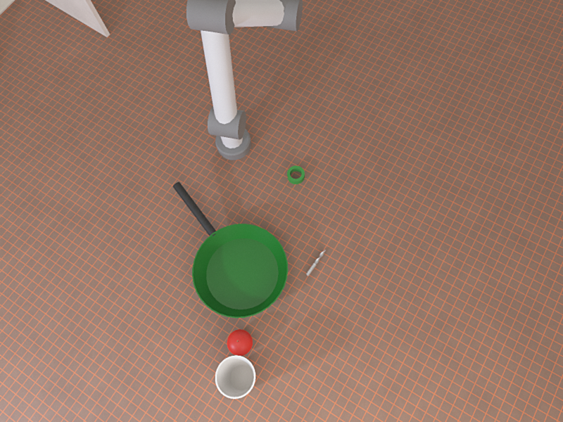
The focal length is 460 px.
Seen from the camera, of the spot at (244, 345) and the spot at (99, 5) the further one is the spot at (99, 5).
The depth of the pan @ (236, 266) is 46 in.
The distance from the pan @ (236, 266) to the spot at (454, 57) is 35 in.
As for the spot at (454, 57) and the cup @ (235, 377), the farther away is the spot at (454, 57).
From the lens, the spot at (510, 289) is about 44 in away.
The scene depth at the spot at (256, 212) is 49 in.
